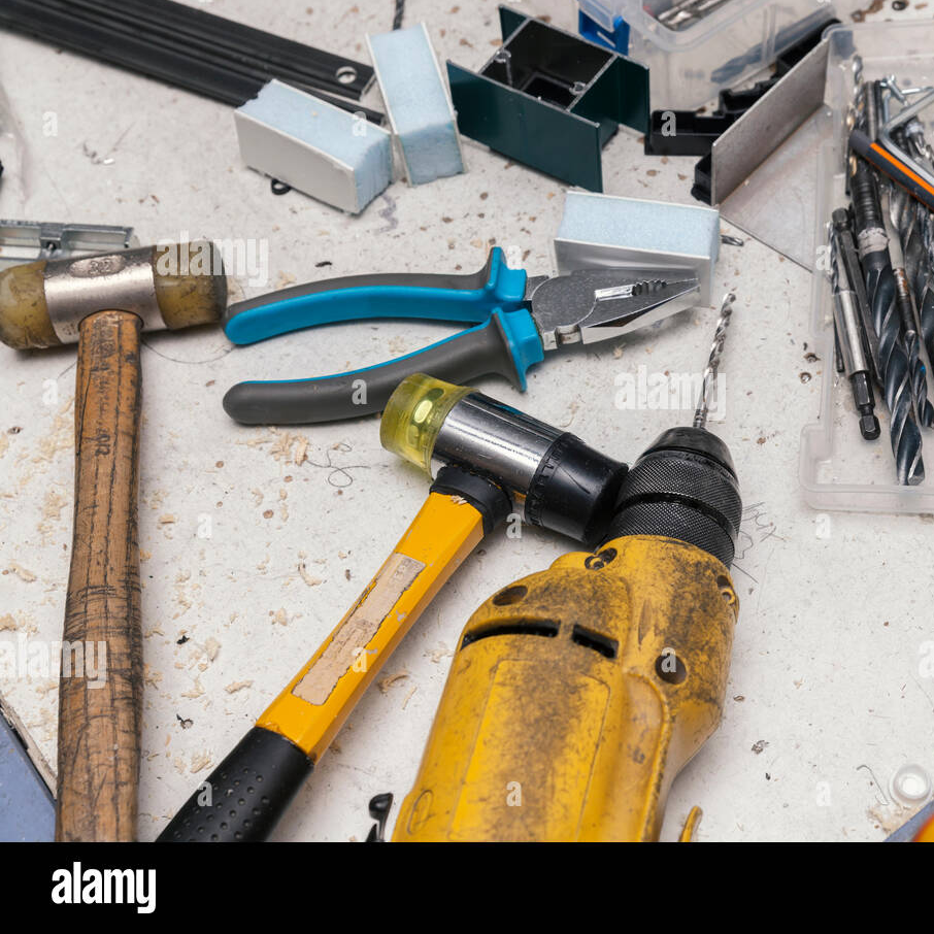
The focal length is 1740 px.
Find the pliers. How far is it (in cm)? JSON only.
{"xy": [445, 299], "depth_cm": 60.3}
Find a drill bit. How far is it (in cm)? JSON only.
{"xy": [896, 269], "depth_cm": 62.4}
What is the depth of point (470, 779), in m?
0.483
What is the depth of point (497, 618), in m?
0.512
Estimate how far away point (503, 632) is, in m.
0.512
